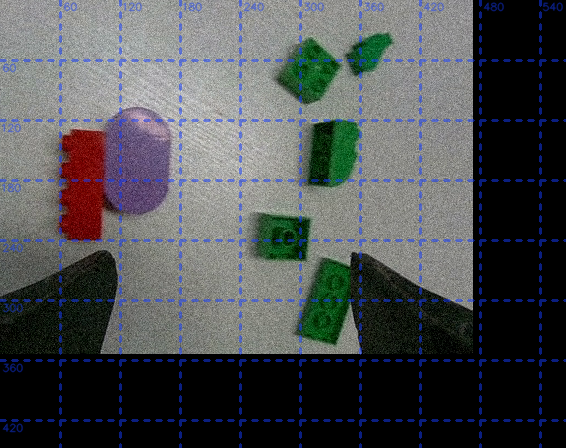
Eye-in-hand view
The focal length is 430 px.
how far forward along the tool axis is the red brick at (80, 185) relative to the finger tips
8.6 cm

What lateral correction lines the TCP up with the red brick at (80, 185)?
9.1 cm left

